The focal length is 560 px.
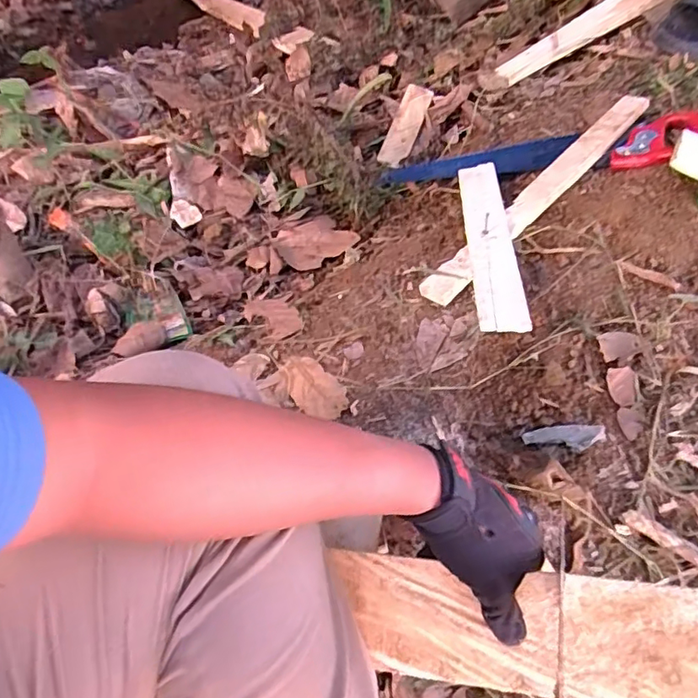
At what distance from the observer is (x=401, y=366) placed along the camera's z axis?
65.1 cm

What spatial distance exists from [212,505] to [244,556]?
0.191 feet

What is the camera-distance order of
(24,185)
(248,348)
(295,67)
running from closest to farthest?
(248,348)
(24,185)
(295,67)

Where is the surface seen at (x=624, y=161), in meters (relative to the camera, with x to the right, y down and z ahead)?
(0.390, -0.266, 0.797)

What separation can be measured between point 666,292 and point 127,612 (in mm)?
657

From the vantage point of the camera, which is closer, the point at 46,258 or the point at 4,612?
the point at 4,612

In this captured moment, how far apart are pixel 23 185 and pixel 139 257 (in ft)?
1.038

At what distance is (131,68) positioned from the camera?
1257mm

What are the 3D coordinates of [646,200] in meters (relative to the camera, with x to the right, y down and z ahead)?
(0.401, -0.200, 0.757)

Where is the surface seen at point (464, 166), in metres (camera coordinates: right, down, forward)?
(0.178, -0.280, 0.863)

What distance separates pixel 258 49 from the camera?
129.9 cm

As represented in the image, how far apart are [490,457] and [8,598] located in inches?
17.52

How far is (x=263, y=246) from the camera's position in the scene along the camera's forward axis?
0.942 meters

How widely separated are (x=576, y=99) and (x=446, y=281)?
54.3 cm

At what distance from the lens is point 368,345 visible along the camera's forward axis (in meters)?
0.665

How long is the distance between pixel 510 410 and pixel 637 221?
0.328m

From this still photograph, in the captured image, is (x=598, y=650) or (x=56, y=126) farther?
(x=56, y=126)

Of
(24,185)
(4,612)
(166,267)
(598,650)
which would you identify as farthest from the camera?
(24,185)

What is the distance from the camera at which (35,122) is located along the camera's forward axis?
105.1 centimetres

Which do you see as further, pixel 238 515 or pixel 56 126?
pixel 56 126

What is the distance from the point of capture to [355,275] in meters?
0.773

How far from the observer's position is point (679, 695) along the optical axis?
16.38 inches

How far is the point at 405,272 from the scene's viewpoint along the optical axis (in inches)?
28.48
